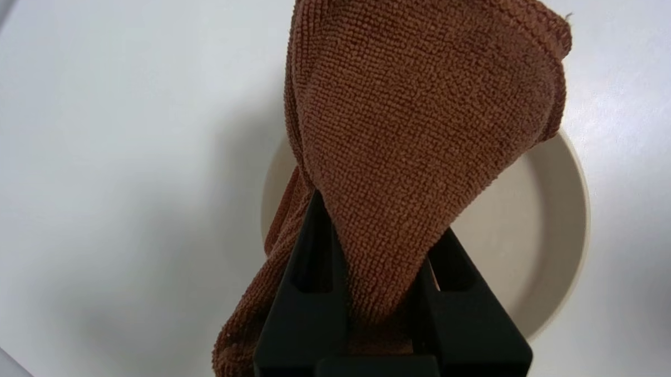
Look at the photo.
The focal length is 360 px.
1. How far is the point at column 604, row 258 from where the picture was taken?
259 mm.
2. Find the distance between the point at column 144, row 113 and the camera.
The camera is 294 mm from the point at column 144, row 113.
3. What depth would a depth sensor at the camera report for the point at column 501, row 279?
Looks like 263 mm.
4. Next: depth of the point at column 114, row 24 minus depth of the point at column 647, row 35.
About 46 mm further away.
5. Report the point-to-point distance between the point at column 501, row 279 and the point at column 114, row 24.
About 364 mm.
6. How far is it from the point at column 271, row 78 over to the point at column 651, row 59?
That's roughly 271 mm.
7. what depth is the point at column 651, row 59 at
The point at column 651, row 59 sits about 246 mm away.
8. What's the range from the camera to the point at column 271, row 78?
It's roughly 280 mm from the lens.
